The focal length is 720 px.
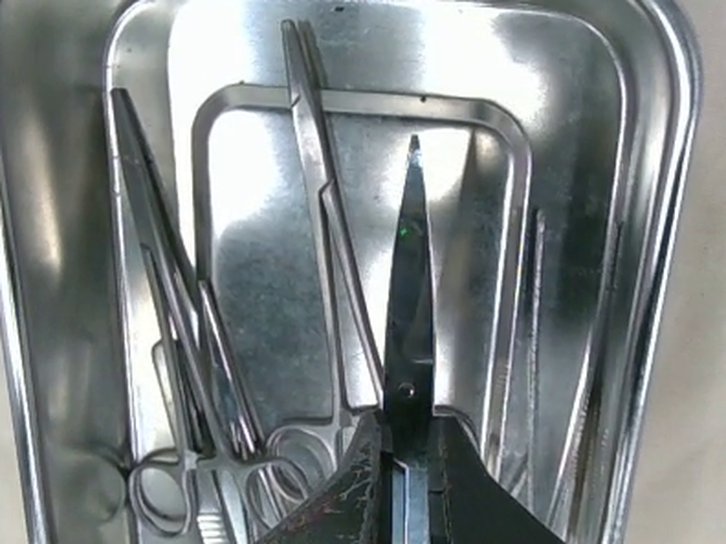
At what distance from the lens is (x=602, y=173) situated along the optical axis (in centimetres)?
18.8

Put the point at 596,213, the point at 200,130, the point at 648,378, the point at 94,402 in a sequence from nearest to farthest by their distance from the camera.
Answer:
the point at 648,378 → the point at 596,213 → the point at 200,130 → the point at 94,402

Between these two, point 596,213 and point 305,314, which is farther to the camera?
point 305,314

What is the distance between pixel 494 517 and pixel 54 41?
0.162 meters

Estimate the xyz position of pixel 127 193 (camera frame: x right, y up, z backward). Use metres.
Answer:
(-0.068, 0.022, -0.220)

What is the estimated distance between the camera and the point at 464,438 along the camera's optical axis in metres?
0.129

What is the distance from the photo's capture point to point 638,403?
0.158m

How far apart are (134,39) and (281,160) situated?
0.051m

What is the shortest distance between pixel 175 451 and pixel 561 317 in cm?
13.2

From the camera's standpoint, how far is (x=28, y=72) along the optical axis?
7.29 inches

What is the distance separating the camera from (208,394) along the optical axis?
0.746 ft

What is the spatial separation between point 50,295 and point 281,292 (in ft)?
0.203

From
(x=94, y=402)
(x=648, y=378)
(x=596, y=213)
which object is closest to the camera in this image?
(x=648, y=378)

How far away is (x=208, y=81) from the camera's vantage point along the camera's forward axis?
20.7cm

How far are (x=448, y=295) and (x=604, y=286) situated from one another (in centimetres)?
4.4

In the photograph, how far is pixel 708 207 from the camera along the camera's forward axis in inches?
7.20

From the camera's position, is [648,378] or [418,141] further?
[418,141]

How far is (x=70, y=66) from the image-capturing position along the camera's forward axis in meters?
0.199

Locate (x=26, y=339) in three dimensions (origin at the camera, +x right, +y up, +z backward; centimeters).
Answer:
(-8.6, -1.8, -19.3)

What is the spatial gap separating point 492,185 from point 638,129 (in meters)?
0.041

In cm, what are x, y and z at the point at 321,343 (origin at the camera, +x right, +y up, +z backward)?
(-1.2, -2.2, -21.8)

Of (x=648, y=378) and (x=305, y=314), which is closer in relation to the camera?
(x=648, y=378)

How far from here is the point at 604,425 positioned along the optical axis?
0.193m
